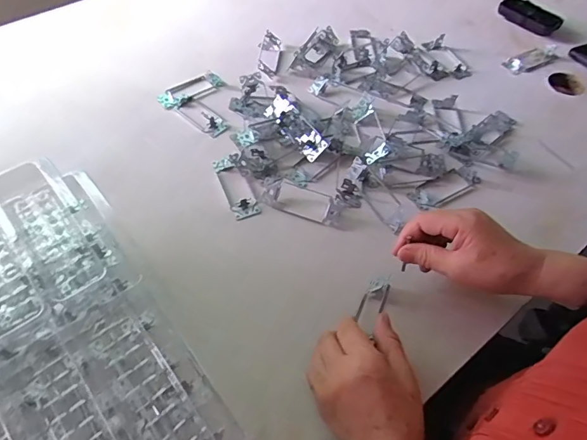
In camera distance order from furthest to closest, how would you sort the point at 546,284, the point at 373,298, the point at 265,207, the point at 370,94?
the point at 370,94 > the point at 265,207 > the point at 373,298 > the point at 546,284

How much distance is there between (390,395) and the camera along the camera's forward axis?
369 mm

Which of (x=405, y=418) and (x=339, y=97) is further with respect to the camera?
(x=339, y=97)

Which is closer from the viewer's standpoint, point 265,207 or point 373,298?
point 373,298

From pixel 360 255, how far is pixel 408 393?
0.687 feet

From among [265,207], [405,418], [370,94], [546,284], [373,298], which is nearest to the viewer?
[405,418]

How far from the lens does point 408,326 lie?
477mm

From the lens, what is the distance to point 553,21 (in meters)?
0.739

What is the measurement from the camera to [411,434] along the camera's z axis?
363mm

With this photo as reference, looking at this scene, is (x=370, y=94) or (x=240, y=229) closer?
(x=240, y=229)

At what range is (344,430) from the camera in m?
0.377

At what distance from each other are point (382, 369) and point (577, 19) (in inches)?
28.29

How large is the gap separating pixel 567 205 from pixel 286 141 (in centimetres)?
37.5

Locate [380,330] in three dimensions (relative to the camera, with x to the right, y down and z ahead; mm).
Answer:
(81, 102, 419)

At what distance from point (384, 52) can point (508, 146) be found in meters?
0.250

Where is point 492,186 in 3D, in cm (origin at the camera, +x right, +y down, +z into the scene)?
(25.7, -4.3, 58.3)

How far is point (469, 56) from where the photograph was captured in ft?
2.374

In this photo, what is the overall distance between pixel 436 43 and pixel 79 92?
0.563m

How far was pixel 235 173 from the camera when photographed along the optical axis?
590 millimetres

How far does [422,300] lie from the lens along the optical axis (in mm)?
503

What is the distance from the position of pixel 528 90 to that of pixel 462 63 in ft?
0.348

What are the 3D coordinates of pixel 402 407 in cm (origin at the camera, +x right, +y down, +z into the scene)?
(8.9, 15.4, 36.9)

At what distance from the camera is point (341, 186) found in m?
0.570
